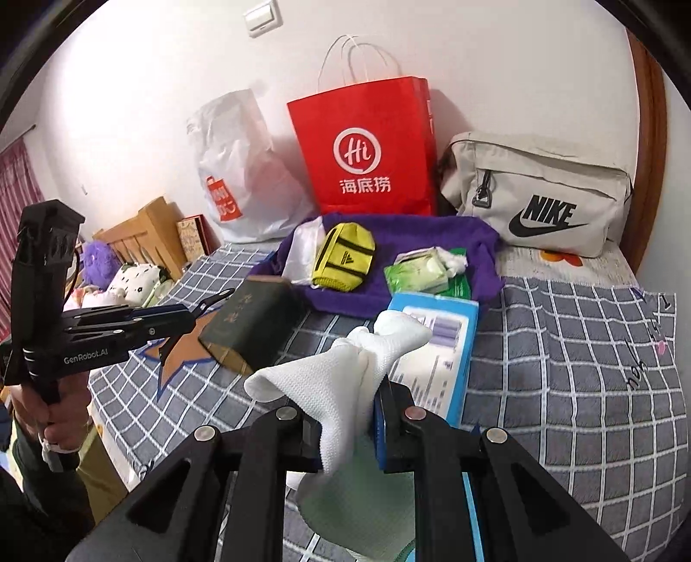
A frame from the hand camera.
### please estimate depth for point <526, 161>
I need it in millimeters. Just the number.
301

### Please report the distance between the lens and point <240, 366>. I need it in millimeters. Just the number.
282

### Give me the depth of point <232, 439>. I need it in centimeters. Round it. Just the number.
7

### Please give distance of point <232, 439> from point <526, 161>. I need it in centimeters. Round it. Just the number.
45

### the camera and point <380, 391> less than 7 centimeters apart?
no

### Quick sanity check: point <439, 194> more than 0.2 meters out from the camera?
yes

